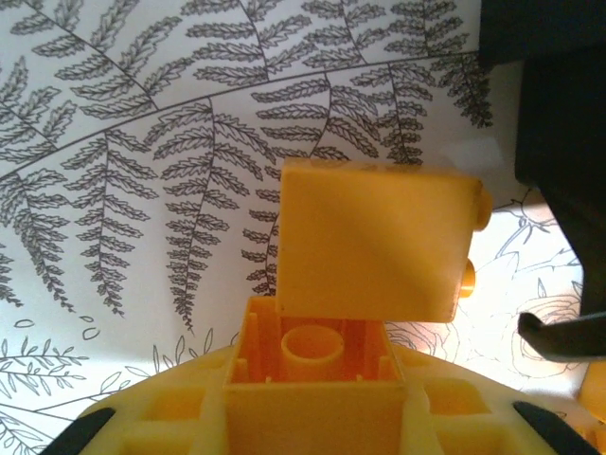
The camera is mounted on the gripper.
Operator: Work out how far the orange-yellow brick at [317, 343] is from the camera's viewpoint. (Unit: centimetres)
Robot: Approx. 8.3 cm
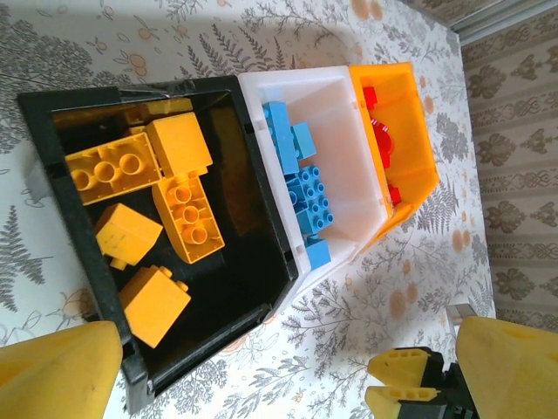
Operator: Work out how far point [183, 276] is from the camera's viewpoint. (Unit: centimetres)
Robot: Approx. 26.1 cm
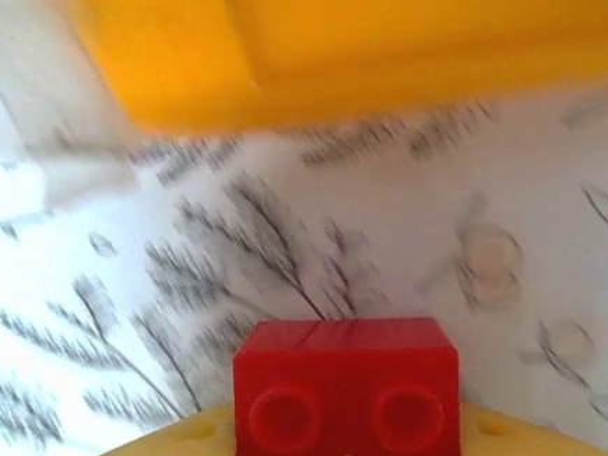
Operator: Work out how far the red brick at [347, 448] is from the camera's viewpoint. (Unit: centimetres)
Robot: Approx. 7.1 cm
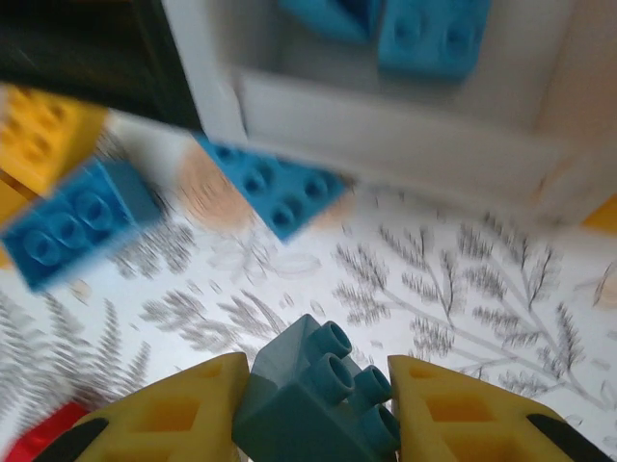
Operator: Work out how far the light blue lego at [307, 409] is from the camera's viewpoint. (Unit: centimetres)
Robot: Approx. 7.0 cm
